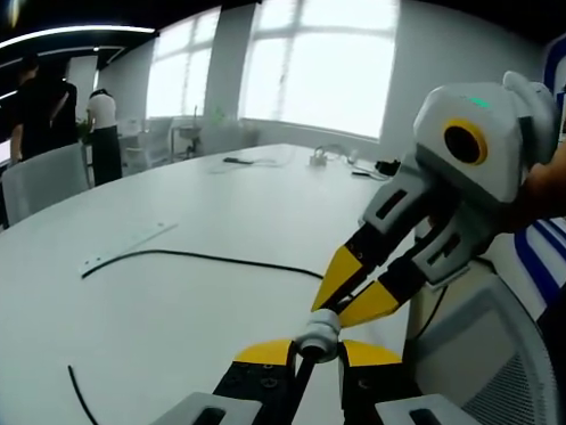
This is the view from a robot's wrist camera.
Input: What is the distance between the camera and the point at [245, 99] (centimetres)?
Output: 292
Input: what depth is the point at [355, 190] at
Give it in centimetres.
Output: 103
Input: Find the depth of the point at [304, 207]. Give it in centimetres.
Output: 77
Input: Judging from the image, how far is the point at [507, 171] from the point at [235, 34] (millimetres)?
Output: 3707
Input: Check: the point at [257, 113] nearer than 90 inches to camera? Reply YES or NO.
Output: NO
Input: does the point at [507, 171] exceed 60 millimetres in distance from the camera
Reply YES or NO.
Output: YES
